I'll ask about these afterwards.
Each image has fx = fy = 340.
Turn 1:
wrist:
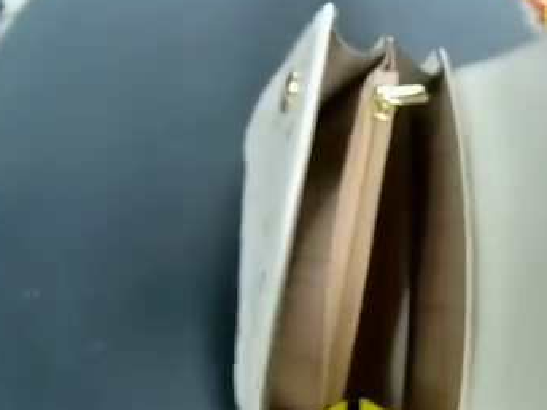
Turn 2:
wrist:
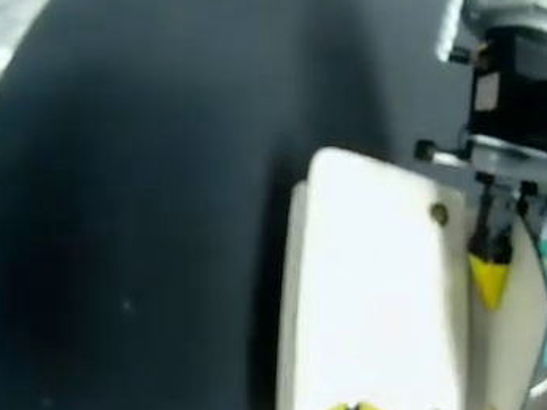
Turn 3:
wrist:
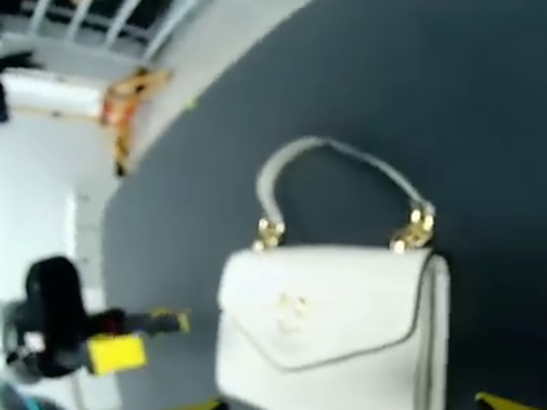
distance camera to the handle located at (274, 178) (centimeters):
35.6
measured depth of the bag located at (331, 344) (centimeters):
20.2
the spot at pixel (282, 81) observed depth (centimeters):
38.1
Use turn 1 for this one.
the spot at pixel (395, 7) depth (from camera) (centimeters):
30.8
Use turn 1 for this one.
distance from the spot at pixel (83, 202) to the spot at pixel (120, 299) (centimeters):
6.4
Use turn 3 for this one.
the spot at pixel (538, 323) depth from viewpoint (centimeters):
15.4
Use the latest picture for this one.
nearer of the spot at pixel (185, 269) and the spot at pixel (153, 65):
spot at pixel (185, 269)
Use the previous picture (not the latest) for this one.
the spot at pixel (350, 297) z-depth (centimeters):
18.4
